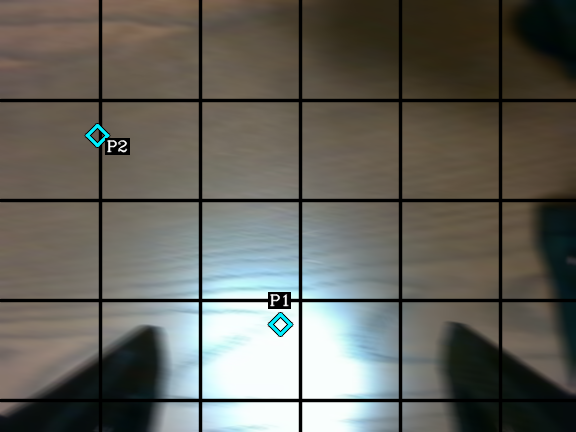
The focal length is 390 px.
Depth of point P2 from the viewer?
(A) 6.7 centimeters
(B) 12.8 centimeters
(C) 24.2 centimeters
C
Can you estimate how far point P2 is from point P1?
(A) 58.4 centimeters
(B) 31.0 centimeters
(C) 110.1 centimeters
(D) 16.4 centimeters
D
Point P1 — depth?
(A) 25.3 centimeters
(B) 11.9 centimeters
A
